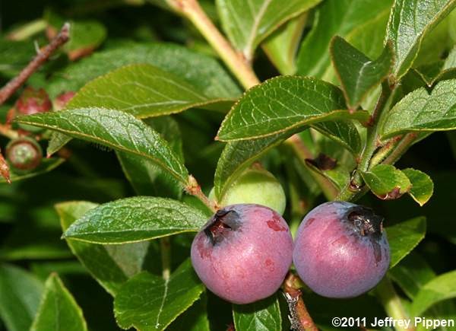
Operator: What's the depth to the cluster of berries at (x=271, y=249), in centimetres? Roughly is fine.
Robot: 12
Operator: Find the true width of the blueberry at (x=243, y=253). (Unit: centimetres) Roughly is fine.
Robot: 1
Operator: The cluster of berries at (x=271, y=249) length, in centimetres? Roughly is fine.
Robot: 2
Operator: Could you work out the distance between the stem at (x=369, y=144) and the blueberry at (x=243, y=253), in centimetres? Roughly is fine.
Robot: 2
